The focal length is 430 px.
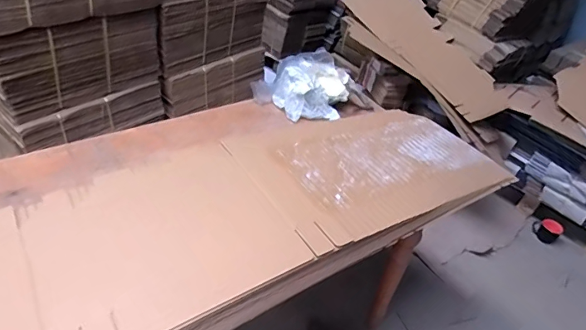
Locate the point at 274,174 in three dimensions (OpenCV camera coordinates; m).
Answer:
(-0.041, 0.022, 0.960)

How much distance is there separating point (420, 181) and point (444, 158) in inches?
7.29

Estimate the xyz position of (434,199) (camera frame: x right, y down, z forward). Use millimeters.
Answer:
(337, 83, 1032)

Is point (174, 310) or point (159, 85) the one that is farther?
point (159, 85)

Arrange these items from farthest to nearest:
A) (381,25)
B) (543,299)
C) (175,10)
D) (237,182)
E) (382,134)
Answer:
(381,25)
(543,299)
(175,10)
(382,134)
(237,182)

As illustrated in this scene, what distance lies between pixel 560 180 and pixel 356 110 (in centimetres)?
123.2

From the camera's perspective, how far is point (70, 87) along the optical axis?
1.343m

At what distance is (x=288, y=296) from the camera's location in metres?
0.806

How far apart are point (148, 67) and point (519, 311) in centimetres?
174.8

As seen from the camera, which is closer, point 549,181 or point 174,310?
point 174,310

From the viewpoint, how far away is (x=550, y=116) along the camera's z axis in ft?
6.733

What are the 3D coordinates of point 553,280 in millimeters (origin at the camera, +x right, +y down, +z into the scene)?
(1173, 518, 1947)

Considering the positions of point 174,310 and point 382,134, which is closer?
point 174,310

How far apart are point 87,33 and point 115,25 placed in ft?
0.293

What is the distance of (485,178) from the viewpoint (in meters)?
1.147

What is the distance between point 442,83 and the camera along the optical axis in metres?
2.067

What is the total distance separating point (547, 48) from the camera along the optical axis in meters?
2.482

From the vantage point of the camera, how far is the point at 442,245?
1981mm

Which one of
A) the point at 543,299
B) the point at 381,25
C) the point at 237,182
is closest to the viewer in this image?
the point at 237,182

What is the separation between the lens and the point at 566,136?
198.0cm

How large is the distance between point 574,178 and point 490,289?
661 millimetres

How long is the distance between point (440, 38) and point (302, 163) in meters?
1.525

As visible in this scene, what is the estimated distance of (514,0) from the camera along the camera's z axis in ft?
6.534
